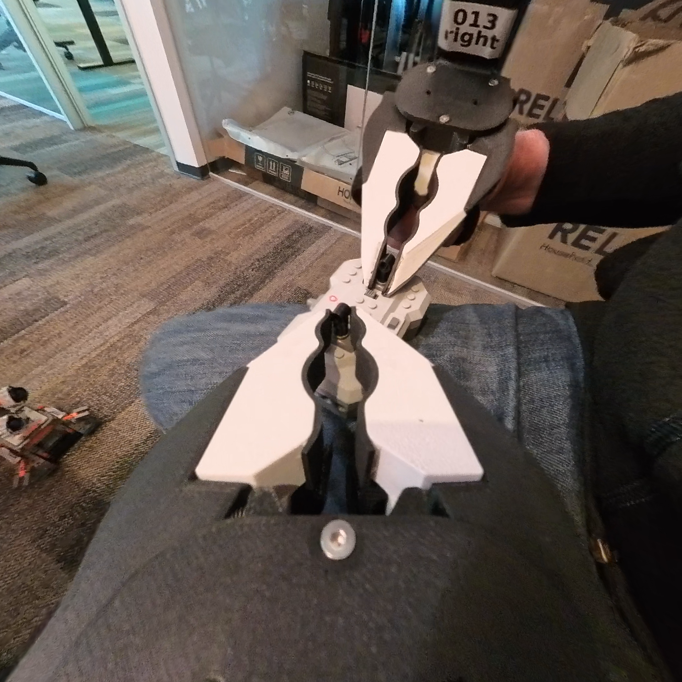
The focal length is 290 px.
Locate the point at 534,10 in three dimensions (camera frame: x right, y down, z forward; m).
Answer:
(0.807, -1.382, 1.195)

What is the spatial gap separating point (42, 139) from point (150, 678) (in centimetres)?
283.9

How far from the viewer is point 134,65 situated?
115.55 inches

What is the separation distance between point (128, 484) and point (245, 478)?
2.5cm

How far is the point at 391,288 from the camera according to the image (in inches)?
6.52

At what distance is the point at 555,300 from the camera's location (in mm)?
1247

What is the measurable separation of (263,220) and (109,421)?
1090 millimetres

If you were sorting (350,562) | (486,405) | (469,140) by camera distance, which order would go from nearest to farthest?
(350,562)
(486,405)
(469,140)

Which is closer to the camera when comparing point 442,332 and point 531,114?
point 442,332

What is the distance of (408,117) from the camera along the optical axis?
7.16 inches

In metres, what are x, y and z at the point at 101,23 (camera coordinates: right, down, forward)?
(-3.081, -4.075, 3.674)

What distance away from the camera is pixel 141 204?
1.445 m

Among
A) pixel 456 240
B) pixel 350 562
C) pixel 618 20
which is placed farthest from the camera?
pixel 618 20

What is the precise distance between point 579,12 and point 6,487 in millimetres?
2464

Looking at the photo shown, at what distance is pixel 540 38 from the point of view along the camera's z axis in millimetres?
1234

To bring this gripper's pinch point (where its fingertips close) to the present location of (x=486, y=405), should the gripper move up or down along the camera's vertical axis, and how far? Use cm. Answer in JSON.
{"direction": "down", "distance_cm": 5.1}

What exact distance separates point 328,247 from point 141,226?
2.881 feet

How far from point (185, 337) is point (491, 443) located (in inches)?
8.27

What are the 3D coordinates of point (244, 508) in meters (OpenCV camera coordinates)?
(-0.020, 0.035, 0.060)

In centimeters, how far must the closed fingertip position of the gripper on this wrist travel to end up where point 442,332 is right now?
7.5

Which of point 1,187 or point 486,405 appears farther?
point 1,187

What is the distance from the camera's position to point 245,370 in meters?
0.093

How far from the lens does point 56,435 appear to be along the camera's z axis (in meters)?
0.712

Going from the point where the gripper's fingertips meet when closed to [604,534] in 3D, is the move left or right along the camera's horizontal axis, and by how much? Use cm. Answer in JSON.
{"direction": "right", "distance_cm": 10.8}

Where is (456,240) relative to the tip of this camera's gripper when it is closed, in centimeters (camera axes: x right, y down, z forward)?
(8.6, -5.9, 6.0)

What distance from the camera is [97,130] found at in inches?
75.56

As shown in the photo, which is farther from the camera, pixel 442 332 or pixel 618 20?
pixel 618 20
